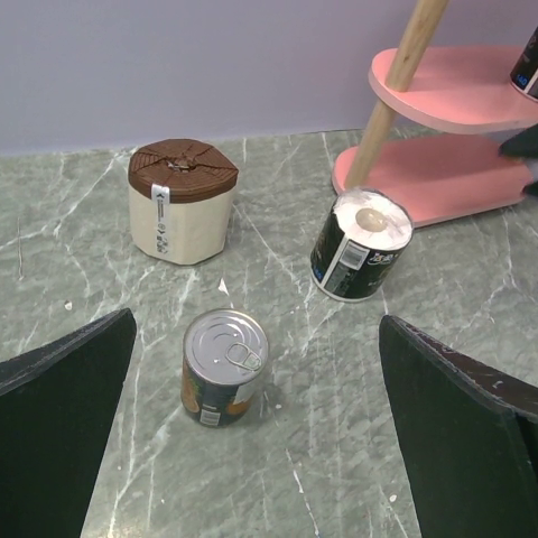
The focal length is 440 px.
Does nudging the brown lid on its right side, as the camera sees it, move it farther or closer, relative to the black-printed roll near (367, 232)?
Answer:
farther
Which direction, right or left in the image, do you nudge the black-printed roll to move it farther from the brown lid?
Answer:
right
